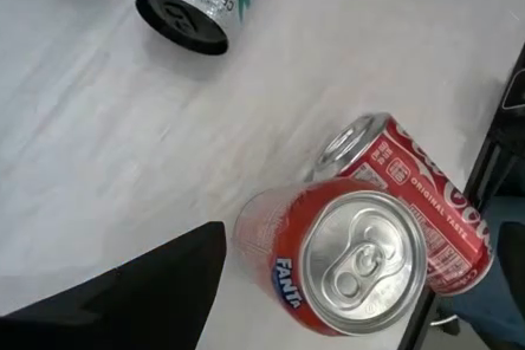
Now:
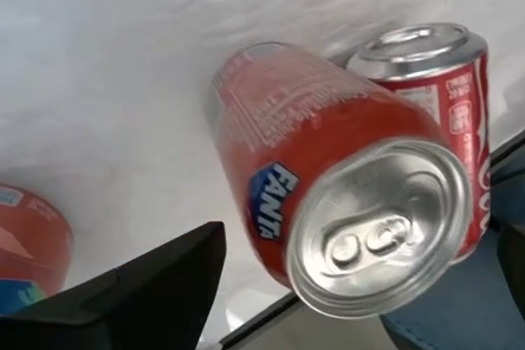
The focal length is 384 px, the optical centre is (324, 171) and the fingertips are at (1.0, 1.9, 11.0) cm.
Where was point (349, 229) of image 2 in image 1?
[340, 270]
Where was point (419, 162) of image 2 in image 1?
[355, 207]
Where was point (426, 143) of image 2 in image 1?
[352, 195]
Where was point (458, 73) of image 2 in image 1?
[375, 146]
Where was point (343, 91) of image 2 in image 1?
[292, 197]
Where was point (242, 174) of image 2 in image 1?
[267, 281]
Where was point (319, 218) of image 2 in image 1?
[317, 273]
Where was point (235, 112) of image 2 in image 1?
[250, 251]
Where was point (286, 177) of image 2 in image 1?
[285, 262]
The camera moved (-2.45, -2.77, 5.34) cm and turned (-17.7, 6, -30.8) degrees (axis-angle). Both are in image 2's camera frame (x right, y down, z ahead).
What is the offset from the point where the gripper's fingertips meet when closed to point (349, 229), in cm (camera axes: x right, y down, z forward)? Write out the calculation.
Match in image 1: (340, 270)
Lens distortion: small
Corrected for the turn = (340, 270) rotated by (17.7, -6, 30.8) degrees = (281, 139)
Parallax in y = 139 − 229 = -90 px
Pixels from centre = 139 − 171 = -32 px
Depth = (focal length × move down − pixels from centre × move ahead) ÷ parallax = (384 × (-2.77) − (-32) × 5.34) ÷ (-90) = (-1063.68 − (-170.88)) ÷ (-90) = -892.8 ÷ (-90) = 9.9 cm
Right of the camera = (x − centre x) × depth ÷ focal length = (349 − 324) × 9.9 ÷ 384 = 0.6 cm
Down from the camera = (y − centre y) × depth ÷ focal length = (229 − 171) × 9.9 ÷ 384 = 1.5 cm
From the fingertips = (right, down, depth) − fingertips = (0.6, 1.5, 9.9) − (1.0, 1.9, 11.0) = (-0.4, -0.4, -1.1) cm
Between the fingers? yes
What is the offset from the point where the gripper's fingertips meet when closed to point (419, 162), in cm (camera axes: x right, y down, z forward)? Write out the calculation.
Match in image 1: (355, 207)
Lens distortion: small
Corrected for the turn = (355, 207) rotated by (17.7, -6, 30.8) degrees = (325, 93)
Parallax in x = 325 − 419 = -94 px
Pixels from centre = 325 − 324 = 1 px
Depth = (focal length × move right − pixels from centre × move ahead) ÷ parallax = (384 × (-2.45) − 1 × 5.34) ÷ (-94) = (-940.8 − 5.34) ÷ (-94) = -946.14 ÷ (-94) = 10.1 cm
Right of the camera = (x − centre x) × depth ÷ focal length = (419 − 324) × 10.1 ÷ 384 = 2.5 cm
Down from the camera = (y − centre y) × depth ÷ focal length = (162 − 171) × 10.1 ÷ 384 = -0.2 cm
From the fingertips = (right, down, depth) − fingertips = (2.5, -0.2, 10.1) − (1.0, 1.9, 11.0) = (1.5, -2.1, -0.9) cm
Between the fingers? no
